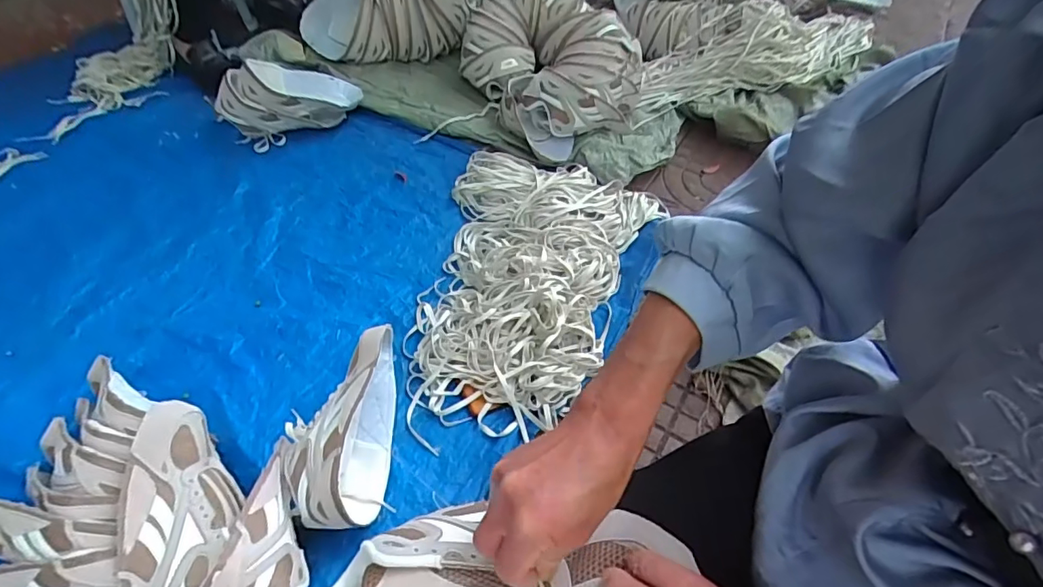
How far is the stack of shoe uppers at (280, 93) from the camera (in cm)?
120.3
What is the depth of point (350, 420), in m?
0.620
